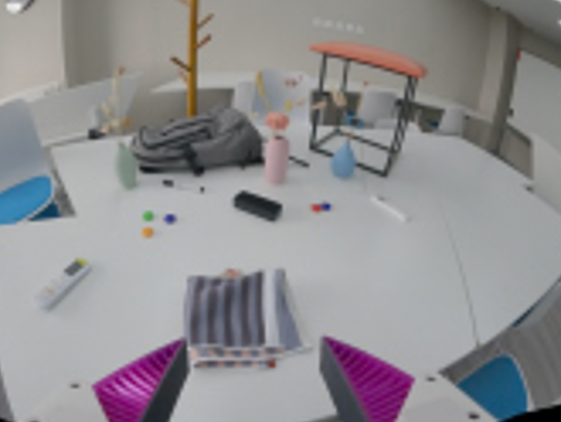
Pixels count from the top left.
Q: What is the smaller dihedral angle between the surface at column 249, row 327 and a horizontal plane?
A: About 4°
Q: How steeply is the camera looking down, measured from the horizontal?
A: About 34°
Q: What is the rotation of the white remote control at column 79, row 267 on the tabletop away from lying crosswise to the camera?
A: About 74°
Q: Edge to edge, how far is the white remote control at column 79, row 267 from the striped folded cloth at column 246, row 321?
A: About 24.1 centimeters
